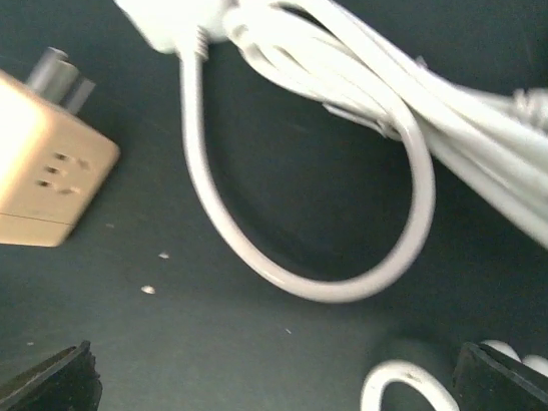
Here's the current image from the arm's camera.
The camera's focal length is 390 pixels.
end effector lateral offset to the tan plug adapter:
Left by 9.0cm
fingers to the tan plug adapter forward along the approach axis:
6.5cm
Aim at the tan plug adapter image vertical direction:
Up
